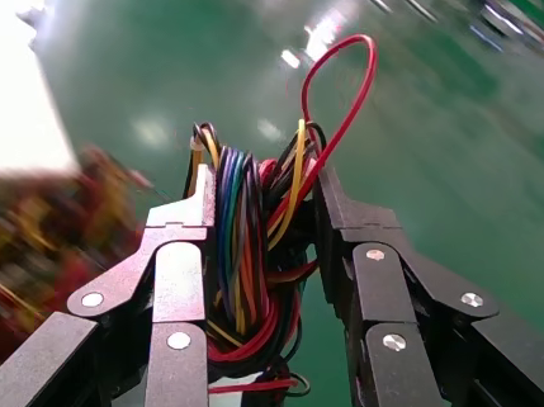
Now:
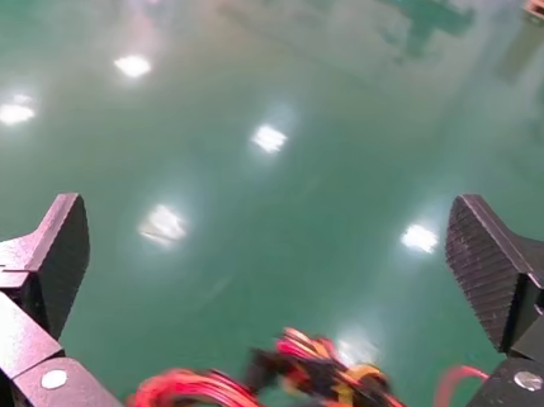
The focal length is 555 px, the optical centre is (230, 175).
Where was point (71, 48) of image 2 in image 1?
[247, 111]
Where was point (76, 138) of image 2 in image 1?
hidden
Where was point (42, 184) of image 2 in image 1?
hidden
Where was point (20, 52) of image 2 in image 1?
[206, 101]
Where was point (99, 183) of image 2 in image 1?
hidden
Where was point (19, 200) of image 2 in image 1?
hidden
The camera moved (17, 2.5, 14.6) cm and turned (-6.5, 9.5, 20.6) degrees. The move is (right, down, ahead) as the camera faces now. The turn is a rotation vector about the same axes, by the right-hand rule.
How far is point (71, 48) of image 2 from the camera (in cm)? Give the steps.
In image 1: (247, 111)
Lens distortion: small
Without the rotation = (247, 111) rotated by (6.5, -9.5, -20.6) degrees = (120, 61)
Shift in x = 120 - 71 = 49 px
Pixels from centre = 120 - 230 = -110 px
Depth = (focal length · move right - pixels from centre · move ahead) / shift = (555 · 17 - (-110) · 14.6) / 49 = (9435 - (-1606)) / 49 = 11041 / 49 = 225.3 cm
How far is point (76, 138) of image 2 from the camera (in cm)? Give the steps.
In image 1: hidden, so can't triangulate
Estimated depth ≈ 178.6 cm
